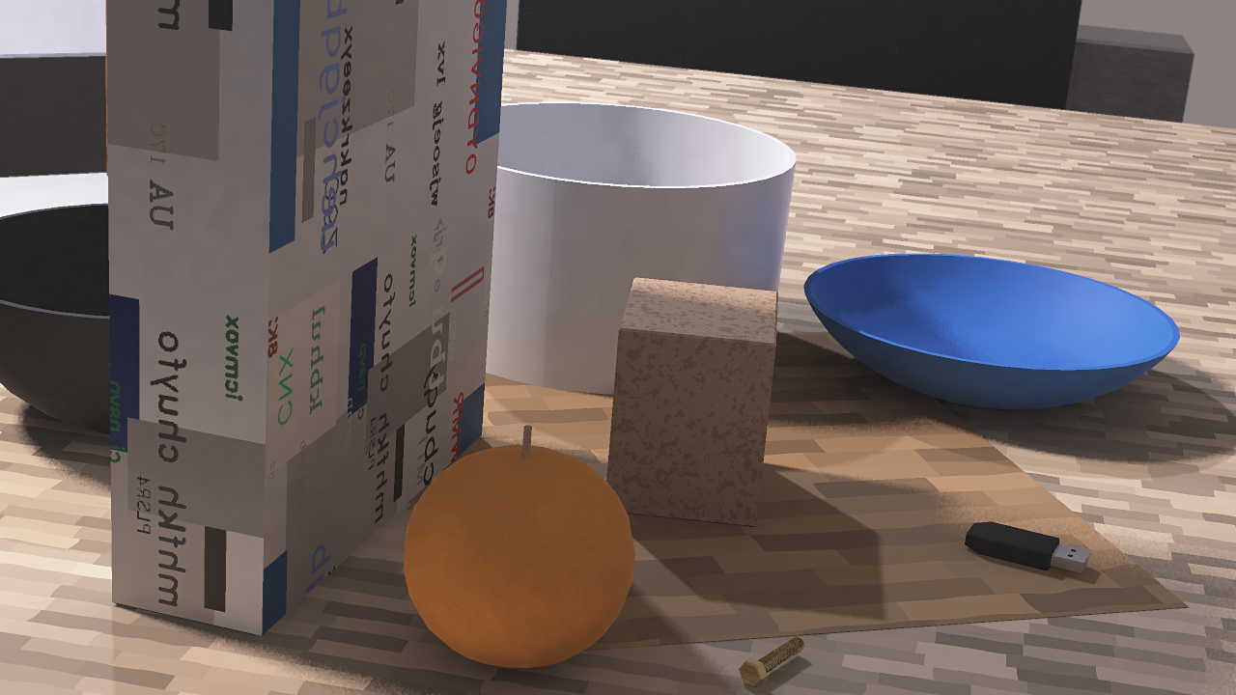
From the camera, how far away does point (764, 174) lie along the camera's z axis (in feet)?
3.060

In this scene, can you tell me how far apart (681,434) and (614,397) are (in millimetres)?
29

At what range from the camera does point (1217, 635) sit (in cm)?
66.7

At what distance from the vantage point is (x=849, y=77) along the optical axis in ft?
6.542

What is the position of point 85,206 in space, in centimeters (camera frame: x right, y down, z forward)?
(-23.1, -6.1, 83.5)

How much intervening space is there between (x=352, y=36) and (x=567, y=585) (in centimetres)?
18.4

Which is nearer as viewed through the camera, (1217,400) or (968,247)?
(1217,400)

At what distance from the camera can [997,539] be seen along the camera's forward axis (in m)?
0.711

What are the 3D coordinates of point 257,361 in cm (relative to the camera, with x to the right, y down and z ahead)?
(-10.9, 0.4, 58.2)

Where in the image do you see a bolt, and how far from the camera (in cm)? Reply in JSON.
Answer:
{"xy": [769, 662], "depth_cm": 61.1}

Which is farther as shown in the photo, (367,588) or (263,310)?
(367,588)

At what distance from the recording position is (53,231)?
827mm

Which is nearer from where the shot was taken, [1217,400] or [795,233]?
[1217,400]

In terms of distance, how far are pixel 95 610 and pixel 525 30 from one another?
148.1 centimetres

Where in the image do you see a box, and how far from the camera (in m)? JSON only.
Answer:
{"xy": [692, 401], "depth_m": 0.708}

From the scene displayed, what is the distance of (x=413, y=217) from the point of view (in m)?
0.676

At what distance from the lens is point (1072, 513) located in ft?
2.493

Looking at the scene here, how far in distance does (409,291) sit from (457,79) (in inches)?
3.12

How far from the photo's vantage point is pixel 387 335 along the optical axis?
67.1cm
